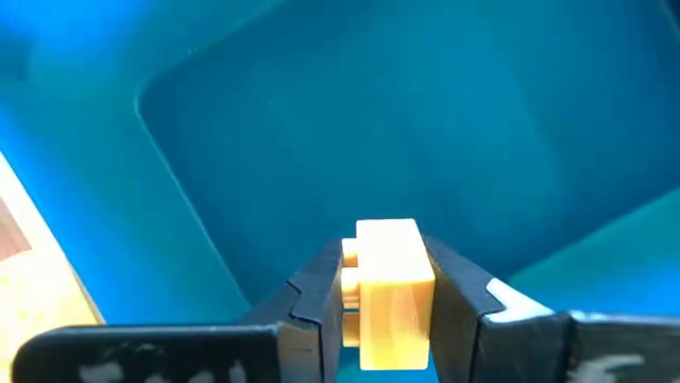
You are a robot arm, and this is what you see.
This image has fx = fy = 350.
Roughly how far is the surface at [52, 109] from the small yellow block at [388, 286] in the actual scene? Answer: 12.6 cm
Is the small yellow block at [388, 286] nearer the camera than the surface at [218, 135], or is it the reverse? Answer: The small yellow block at [388, 286]
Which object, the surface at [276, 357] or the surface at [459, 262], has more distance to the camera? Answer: The surface at [459, 262]
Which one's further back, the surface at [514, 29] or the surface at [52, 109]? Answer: The surface at [514, 29]
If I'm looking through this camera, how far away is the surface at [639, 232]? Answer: 15.6 cm
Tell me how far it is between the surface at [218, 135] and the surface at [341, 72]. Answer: 6.5 cm
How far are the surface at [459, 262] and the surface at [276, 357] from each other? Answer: 6.0 cm
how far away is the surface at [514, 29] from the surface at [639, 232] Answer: 10.9 cm
